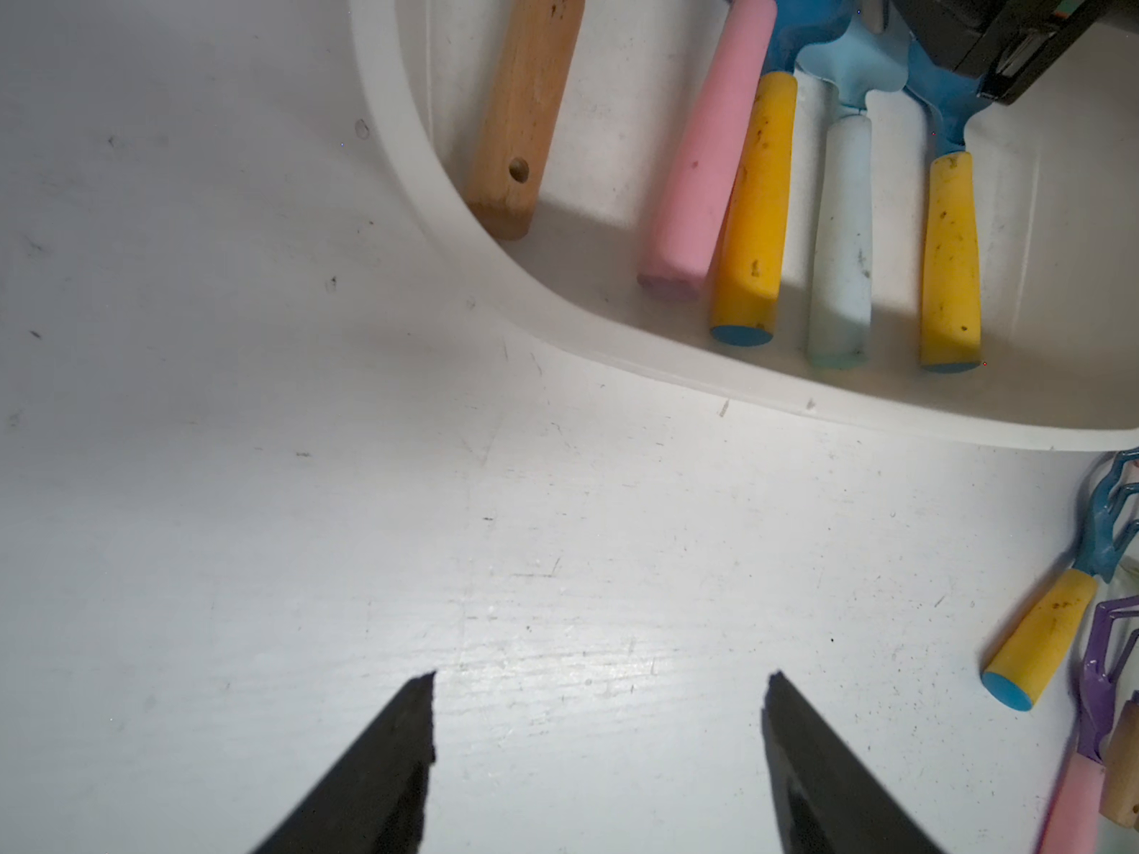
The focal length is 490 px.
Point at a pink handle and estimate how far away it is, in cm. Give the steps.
Pixel: (681, 244)
Endpoints: (683, 136), (739, 155)
Size in the image = √((739 - 683)² + (155 - 136)²) = 59 px
Actual size ≈ 2.3 cm
Distance from the camera = focal length · actual size / size in the image = 490 · 2.3 / 59 = 19.1 cm
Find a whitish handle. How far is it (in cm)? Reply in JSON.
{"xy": [839, 319], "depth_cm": 21.1}
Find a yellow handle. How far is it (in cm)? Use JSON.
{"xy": [949, 349], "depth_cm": 24.2}
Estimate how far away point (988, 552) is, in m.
0.30
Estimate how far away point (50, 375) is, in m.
0.13
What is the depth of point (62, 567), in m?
0.14
